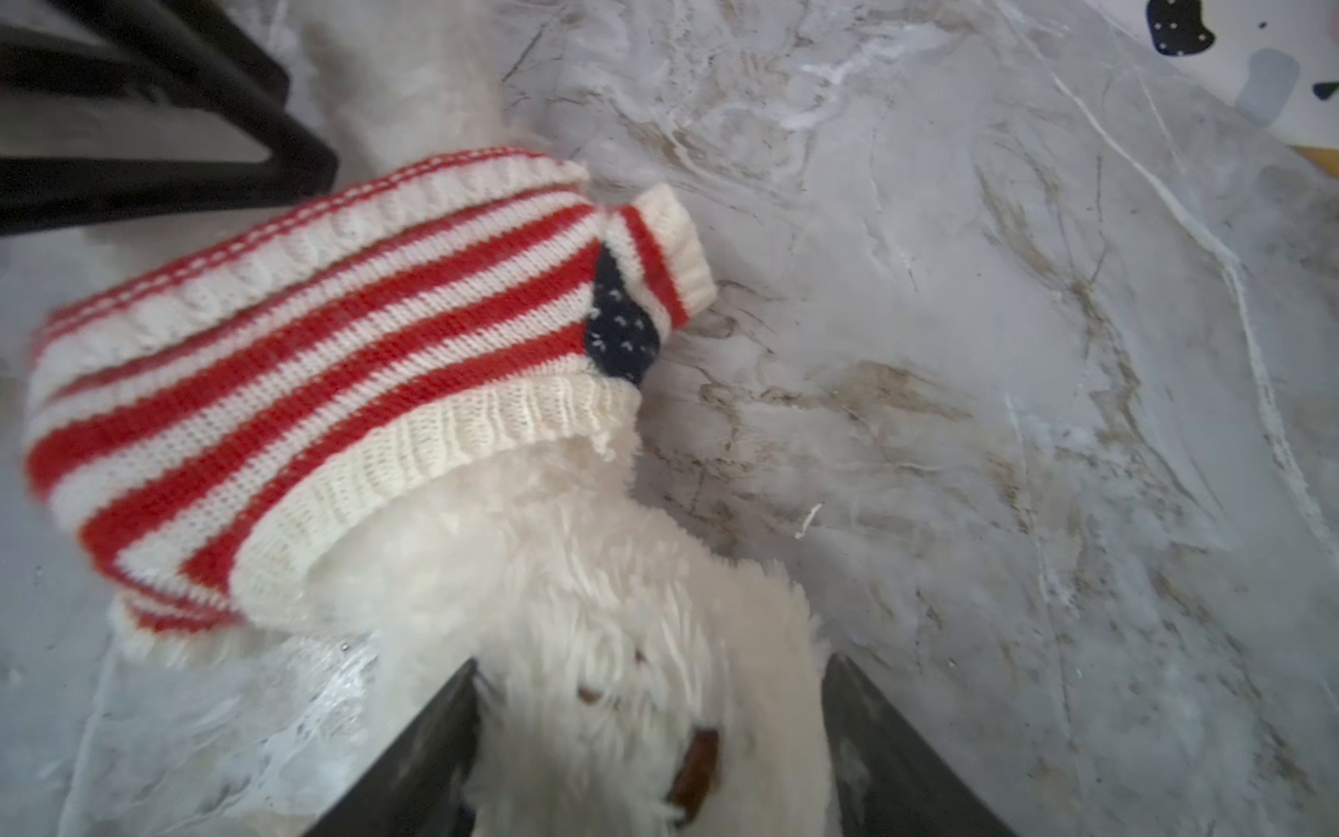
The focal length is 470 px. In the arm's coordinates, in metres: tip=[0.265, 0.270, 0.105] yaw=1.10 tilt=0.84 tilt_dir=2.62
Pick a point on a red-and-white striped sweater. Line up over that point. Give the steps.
Red-and-white striped sweater: pixel (439, 321)
Spot straight below the gripper: (640, 647)
Gap right in the image: about -0.054 m
Gap up in the image: about 0.077 m
Image right, in the arm's axes = (cos(yaw), sin(yaw)) = (cos(1.10), sin(1.10)) = (0.454, 0.891)
Image up, in the arm's axes = (-sin(yaw), cos(yaw)) = (-0.891, 0.454)
Move = gap right * image right + gap up * image up = -0.054 * (0.454, 0.891) + 0.077 * (-0.891, 0.454) = (-0.093, -0.013) m
Goal = tip + move = (0.265, 0.270) + (-0.093, -0.013) = (0.172, 0.257) m
Distance to move = sqrt((-0.093)^2 + (-0.013)^2) = 0.094 m
Already lined up (within 0.02 m)? 0.094 >= 0.02, so no
